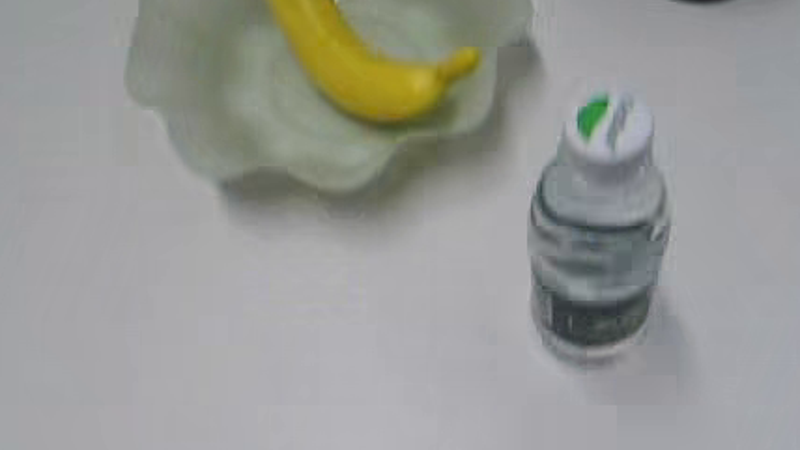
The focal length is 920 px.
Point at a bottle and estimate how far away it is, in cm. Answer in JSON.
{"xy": [597, 256], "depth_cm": 35.8}
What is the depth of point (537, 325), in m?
0.459
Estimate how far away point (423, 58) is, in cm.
54.5
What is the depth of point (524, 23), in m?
0.490
